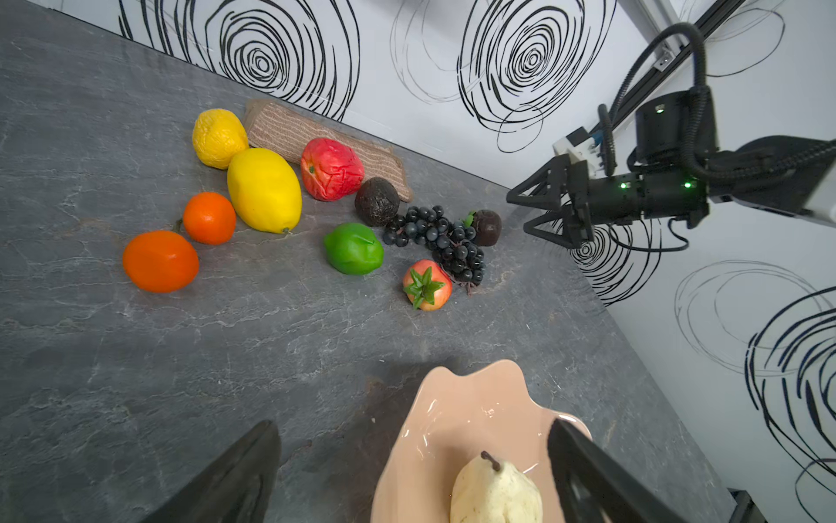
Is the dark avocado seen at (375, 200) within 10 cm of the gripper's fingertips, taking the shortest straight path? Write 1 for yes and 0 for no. 0
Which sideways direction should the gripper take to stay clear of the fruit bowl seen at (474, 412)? left
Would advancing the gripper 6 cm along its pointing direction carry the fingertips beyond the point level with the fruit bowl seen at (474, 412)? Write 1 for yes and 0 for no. 0
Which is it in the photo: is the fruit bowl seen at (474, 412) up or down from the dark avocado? down
